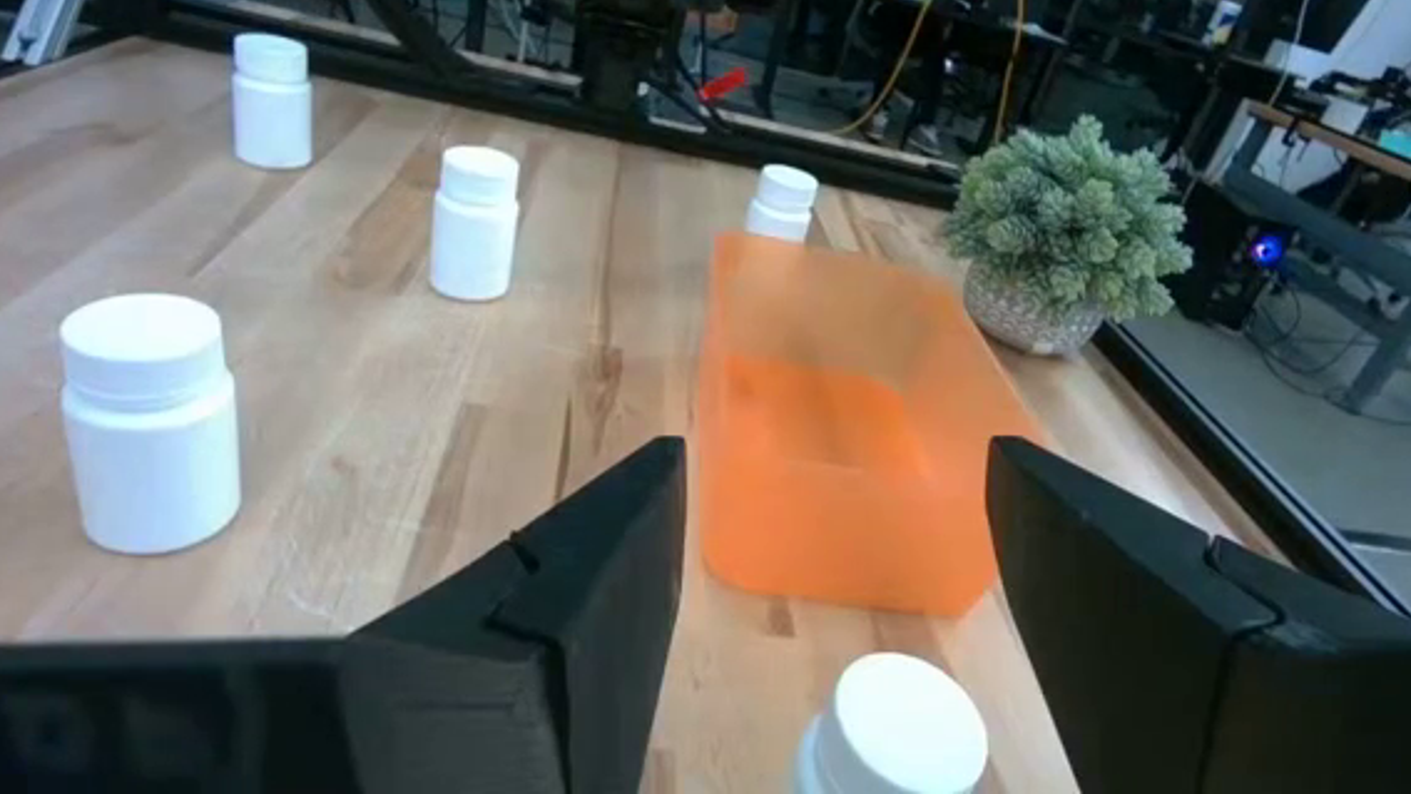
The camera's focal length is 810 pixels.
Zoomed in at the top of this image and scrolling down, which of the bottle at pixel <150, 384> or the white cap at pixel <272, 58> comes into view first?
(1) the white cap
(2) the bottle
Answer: 1
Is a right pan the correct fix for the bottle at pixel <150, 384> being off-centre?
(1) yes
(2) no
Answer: 2
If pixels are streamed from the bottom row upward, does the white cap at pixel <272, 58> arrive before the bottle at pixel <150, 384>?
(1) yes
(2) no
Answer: 2
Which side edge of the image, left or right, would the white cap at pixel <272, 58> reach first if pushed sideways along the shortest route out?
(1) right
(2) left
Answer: 2
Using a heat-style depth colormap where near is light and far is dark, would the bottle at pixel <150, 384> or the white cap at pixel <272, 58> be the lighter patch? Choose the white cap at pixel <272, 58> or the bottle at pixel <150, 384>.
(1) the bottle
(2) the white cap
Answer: 1
